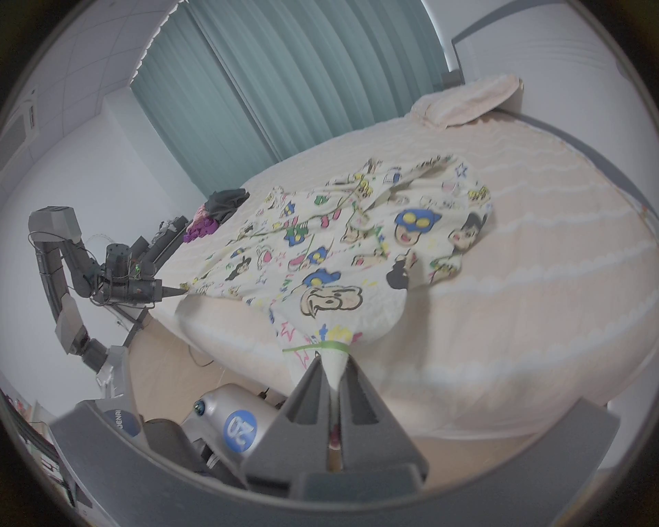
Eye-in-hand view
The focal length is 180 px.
### depth check: point (277, 176) vs point (232, 315), which is farther
A) point (277, 176)
B) point (232, 315)
A

### Compute the depth of point (191, 158) in camera coordinates.
A) 72.7 in
B) 104.2 in
A

### Tell me the distance between the camera and point (299, 108).
A) 26.9 in
B) 7.9 in
C) 14.6 in
D) 49.7 in
D

